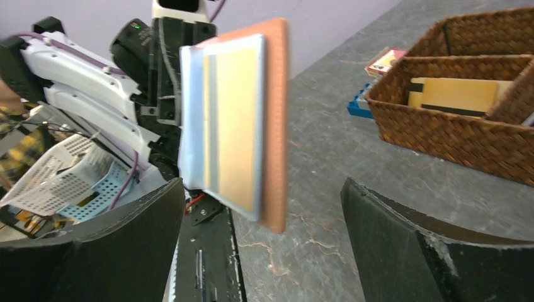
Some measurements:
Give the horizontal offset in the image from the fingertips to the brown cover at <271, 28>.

0.4cm right or so.

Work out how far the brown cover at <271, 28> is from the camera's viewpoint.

About 12.0cm.

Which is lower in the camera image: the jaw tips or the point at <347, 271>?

The point at <347, 271> is lower in the camera image.

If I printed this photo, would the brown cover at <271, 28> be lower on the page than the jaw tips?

No.

